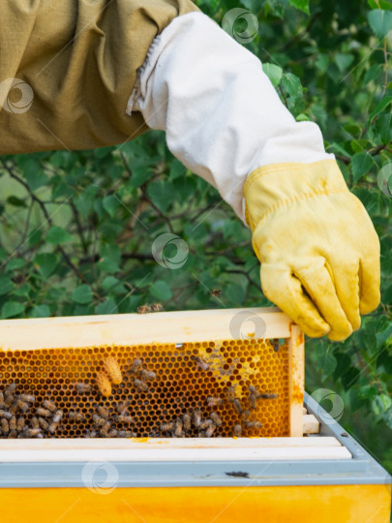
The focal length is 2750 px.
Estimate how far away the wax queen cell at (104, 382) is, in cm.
248.8
